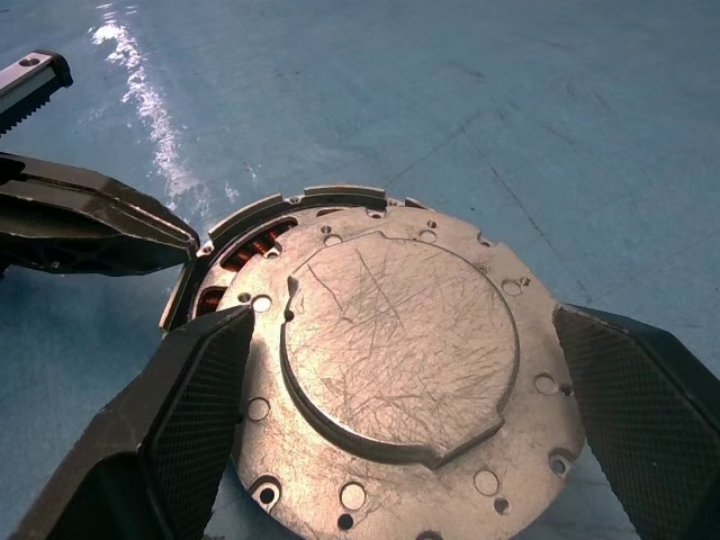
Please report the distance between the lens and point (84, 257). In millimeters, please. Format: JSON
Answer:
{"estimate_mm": 132}
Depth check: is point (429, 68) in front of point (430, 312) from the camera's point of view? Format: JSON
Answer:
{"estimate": false}
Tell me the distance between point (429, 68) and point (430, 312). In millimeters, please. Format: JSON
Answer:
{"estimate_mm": 224}
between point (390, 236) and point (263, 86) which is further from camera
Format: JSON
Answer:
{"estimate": "point (263, 86)"}
